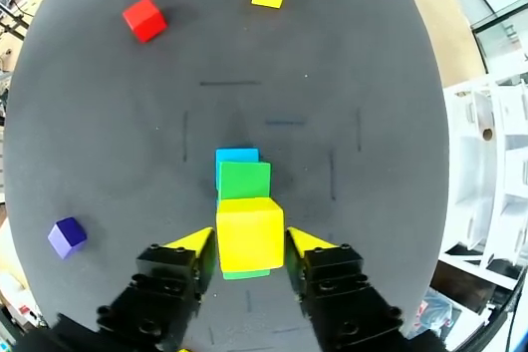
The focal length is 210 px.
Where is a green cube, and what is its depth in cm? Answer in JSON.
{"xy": [243, 178], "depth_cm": 11.5}
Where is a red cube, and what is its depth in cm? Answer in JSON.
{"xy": [145, 21], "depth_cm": 14.2}
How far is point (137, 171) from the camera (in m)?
0.16
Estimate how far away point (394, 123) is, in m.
0.19
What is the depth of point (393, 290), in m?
0.19
